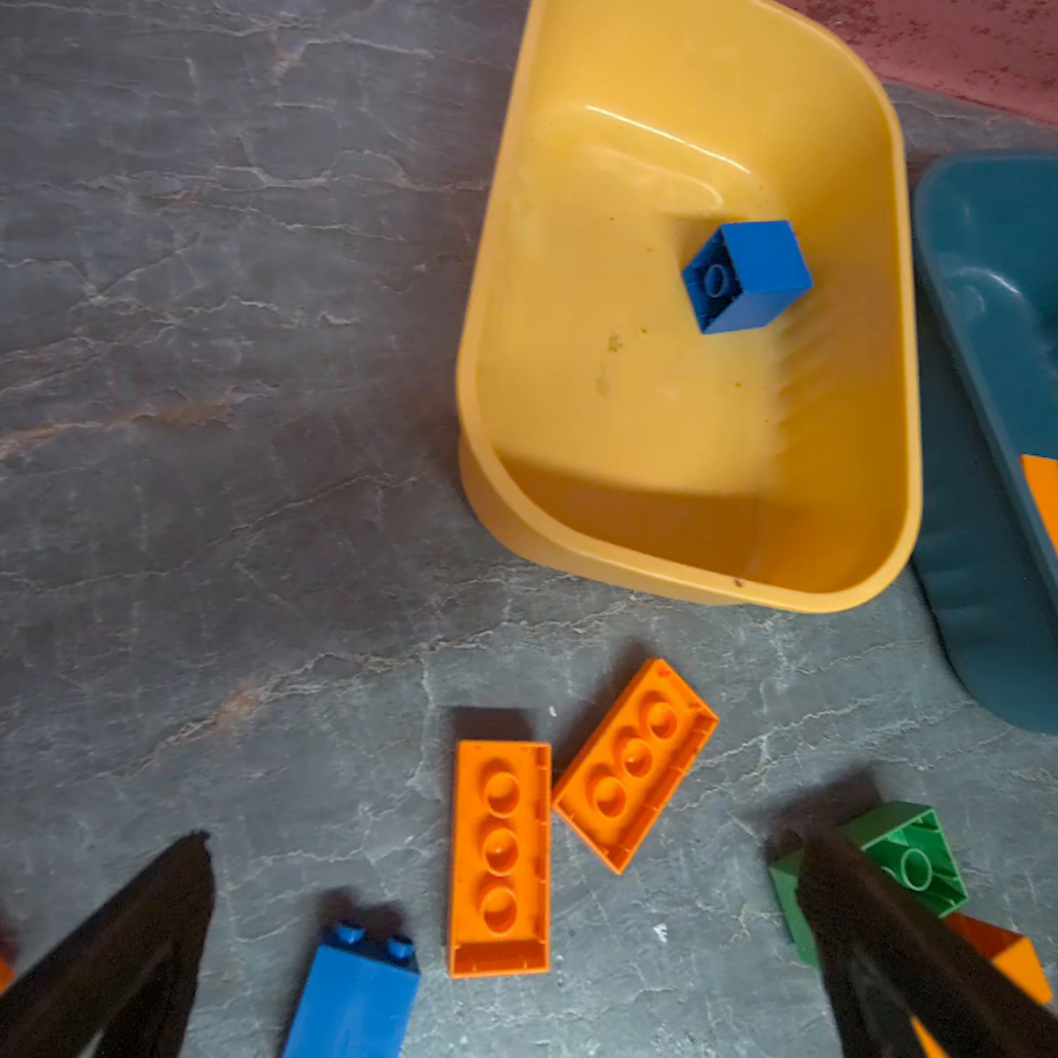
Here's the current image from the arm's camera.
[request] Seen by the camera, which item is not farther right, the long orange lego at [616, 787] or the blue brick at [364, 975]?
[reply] the blue brick
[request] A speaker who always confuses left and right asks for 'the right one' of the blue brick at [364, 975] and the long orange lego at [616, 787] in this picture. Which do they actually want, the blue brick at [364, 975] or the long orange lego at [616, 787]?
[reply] the blue brick
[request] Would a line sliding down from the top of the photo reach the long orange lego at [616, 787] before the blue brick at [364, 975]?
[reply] yes
